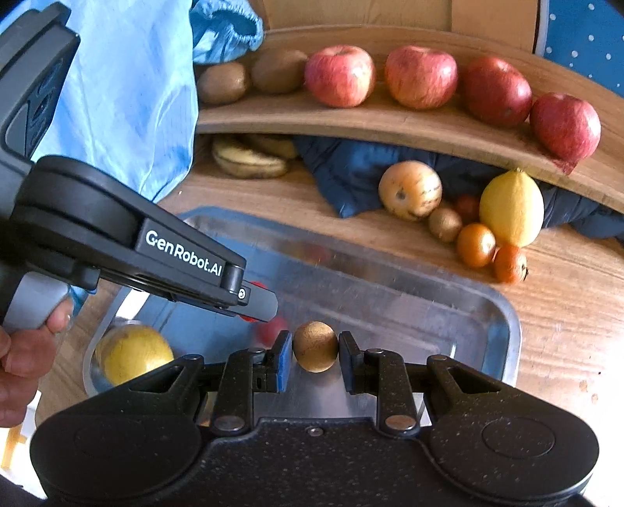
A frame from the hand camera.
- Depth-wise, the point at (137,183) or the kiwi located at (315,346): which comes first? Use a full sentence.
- Of the point at (137,183) and the kiwi located at (315,346), the one in front from the camera's view is the kiwi located at (315,346).
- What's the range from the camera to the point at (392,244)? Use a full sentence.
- The point at (392,244) appears at a camera distance of 0.229 m.
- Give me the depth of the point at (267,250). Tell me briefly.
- The point at (267,250) is at a depth of 0.235 m.
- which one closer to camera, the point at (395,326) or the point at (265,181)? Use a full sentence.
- When the point at (395,326) and the point at (265,181) are compared by distance to the camera, the closer is the point at (395,326).
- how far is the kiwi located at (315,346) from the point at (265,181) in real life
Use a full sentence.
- The point at (265,181) and the kiwi located at (315,346) sit about 0.209 m from each other.
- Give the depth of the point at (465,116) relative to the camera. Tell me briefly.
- The point at (465,116) sits 0.210 m from the camera.
